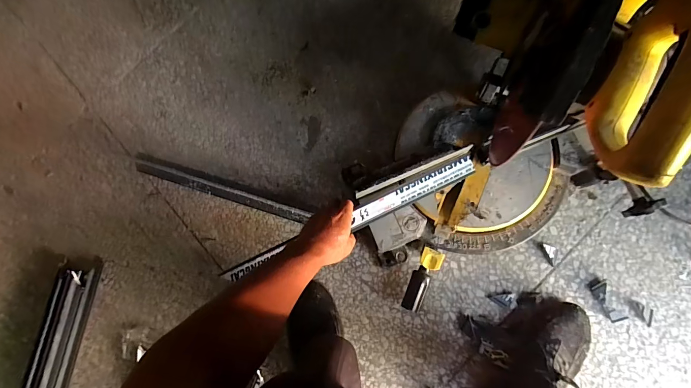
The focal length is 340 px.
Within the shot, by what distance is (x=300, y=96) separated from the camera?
0.727m

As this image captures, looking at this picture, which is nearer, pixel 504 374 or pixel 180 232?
pixel 504 374

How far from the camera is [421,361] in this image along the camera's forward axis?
24.63 inches

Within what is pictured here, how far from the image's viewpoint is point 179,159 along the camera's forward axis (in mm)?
707

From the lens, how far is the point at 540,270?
63.3cm

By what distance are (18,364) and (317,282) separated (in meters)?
0.587

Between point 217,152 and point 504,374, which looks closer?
point 504,374

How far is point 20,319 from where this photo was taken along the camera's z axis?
642 mm

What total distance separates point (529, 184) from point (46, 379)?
3.034 ft

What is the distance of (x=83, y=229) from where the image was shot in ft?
2.219

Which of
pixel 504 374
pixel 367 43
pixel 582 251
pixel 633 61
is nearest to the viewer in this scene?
pixel 633 61

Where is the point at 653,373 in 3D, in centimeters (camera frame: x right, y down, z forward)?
(52.8, 30.7, 58.3)

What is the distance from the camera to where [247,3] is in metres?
0.760

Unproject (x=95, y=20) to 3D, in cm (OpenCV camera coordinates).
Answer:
(-55.3, -38.4, 75.2)

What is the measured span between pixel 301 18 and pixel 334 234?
0.514m

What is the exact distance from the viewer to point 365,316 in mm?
652

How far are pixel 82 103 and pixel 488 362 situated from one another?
95.3 centimetres

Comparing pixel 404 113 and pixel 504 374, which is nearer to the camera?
pixel 504 374

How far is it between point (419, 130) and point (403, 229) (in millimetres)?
185

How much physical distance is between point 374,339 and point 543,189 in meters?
0.409

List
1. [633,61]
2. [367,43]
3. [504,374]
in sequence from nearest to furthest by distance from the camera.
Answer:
[633,61], [504,374], [367,43]

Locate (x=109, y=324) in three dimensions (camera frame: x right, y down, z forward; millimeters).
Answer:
(-459, 253, 660)

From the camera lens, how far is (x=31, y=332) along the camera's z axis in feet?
2.146
